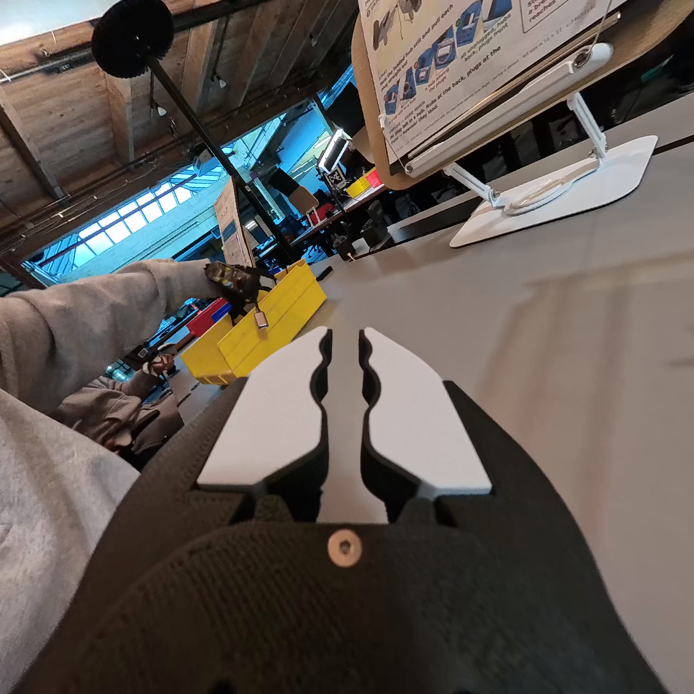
1. What is the depth value of the bin at (262, 345)? Roughly is fine. Answer in a sentence.
The camera sees the bin at (262, 345) at a depth of 566 mm.
2. What is the depth value of the surface at (444, 361)? Roughly is fine. Answer in a sentence.
The camera sees the surface at (444, 361) at a depth of 282 mm.
3. What is the depth value of the silver plug at (261, 320)? Roughly is fine. Answer in a sentence.
The camera sees the silver plug at (261, 320) at a depth of 548 mm.
4. What is the depth value of the white stand at (563, 188)? Roughly is fine. Answer in a sentence.
The camera sees the white stand at (563, 188) at a depth of 387 mm.
